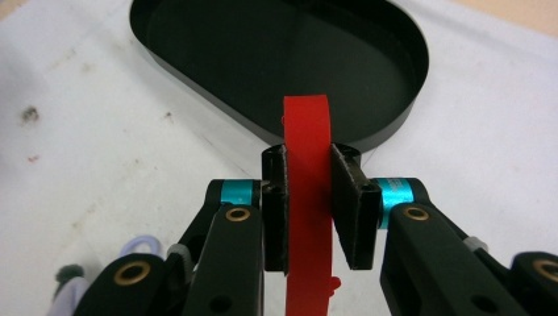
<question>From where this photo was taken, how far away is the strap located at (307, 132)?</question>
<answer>about 10.0 centimetres</answer>
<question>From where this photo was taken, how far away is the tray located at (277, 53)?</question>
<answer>about 26.8 centimetres</answer>
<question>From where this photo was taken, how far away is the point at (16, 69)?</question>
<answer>about 32.3 centimetres</answer>
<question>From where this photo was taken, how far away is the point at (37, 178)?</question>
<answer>about 25.8 centimetres</answer>
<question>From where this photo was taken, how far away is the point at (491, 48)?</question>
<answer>about 23.7 centimetres</answer>
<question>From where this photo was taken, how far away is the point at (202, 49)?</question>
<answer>about 28.6 centimetres</answer>
